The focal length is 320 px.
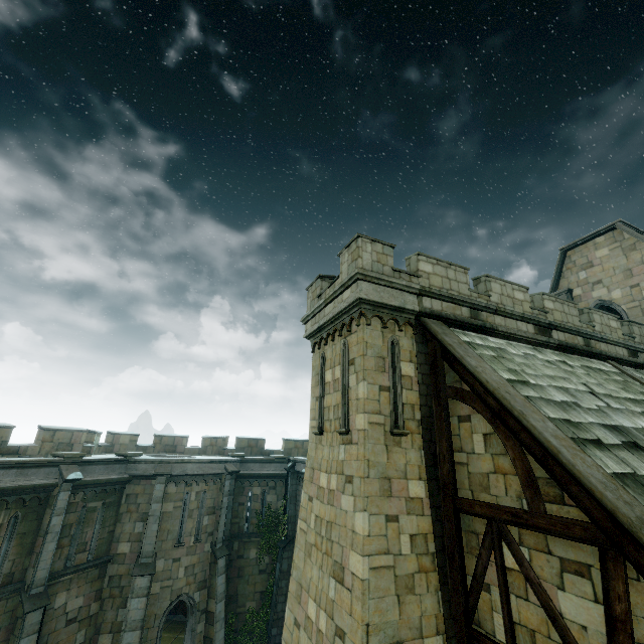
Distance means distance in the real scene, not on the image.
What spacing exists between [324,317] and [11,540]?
1505 cm

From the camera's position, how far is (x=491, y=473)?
6918 mm

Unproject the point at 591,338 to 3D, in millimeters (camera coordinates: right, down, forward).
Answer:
(10599, 654, 12680)

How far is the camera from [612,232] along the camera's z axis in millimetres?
18562

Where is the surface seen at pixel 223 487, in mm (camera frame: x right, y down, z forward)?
(-5937, 10016, 19484)

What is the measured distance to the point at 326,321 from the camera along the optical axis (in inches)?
408

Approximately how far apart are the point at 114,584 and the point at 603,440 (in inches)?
820

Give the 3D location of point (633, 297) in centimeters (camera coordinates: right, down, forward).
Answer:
(1656, -131, 1712)

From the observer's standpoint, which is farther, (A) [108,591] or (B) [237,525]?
(B) [237,525]

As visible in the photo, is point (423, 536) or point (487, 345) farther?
point (487, 345)

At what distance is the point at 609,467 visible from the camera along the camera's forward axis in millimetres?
6012

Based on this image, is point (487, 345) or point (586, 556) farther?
point (487, 345)

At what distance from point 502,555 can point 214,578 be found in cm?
1751

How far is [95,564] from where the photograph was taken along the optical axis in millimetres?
15094

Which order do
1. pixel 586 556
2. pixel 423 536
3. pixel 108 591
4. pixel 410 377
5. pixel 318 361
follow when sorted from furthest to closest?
1. pixel 108 591
2. pixel 318 361
3. pixel 410 377
4. pixel 423 536
5. pixel 586 556

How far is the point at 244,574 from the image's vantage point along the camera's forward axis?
19.7m

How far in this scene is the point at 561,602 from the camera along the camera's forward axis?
538 cm

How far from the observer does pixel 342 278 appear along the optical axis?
9836 mm

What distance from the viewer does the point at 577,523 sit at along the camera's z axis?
5.31 meters

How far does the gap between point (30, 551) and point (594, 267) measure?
3126cm

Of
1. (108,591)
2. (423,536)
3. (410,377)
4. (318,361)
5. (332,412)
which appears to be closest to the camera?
(423,536)

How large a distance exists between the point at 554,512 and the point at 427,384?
3.84 meters

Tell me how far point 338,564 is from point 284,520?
1684cm
